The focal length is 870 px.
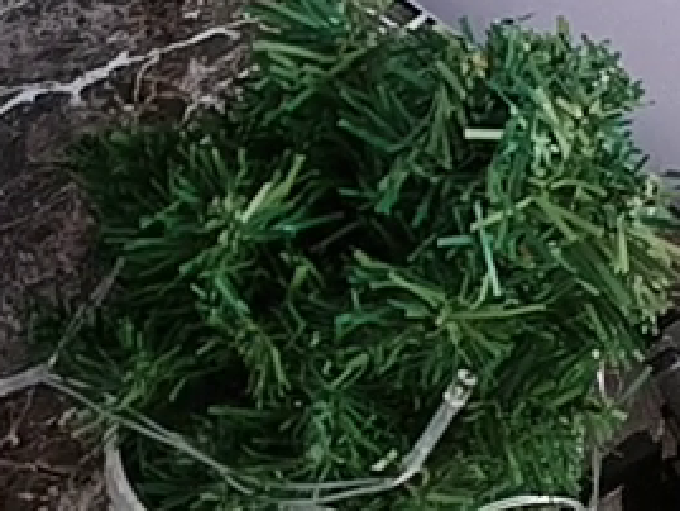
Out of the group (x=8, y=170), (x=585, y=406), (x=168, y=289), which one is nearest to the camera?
(x=168, y=289)

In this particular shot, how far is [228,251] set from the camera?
18.5cm

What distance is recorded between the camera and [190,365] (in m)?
0.200

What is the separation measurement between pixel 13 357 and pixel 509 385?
0.279 meters

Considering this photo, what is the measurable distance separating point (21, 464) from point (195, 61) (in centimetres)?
29.8

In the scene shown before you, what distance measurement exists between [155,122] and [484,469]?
36.6 cm

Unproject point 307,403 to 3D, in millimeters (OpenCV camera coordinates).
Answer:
(-7, 31, 183)

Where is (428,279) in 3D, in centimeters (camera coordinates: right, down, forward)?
(1.8, 0.5, 17.8)

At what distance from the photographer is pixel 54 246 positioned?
44.5cm

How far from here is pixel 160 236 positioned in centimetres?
19.1

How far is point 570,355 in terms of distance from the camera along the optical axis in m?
0.205

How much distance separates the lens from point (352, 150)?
19.4 centimetres

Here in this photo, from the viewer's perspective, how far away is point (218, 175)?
19.4 centimetres

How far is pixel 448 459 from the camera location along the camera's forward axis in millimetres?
208

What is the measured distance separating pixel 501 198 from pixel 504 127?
0.046ft

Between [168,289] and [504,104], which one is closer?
[504,104]

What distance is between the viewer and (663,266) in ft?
0.642

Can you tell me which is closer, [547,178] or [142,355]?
[547,178]

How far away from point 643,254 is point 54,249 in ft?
1.098

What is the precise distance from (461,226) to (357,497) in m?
0.064

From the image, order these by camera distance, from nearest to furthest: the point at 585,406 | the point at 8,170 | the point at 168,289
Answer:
the point at 168,289 → the point at 585,406 → the point at 8,170

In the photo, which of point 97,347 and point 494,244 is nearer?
point 494,244

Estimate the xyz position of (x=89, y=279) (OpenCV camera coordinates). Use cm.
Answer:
(-13.0, 1.4, 44.2)
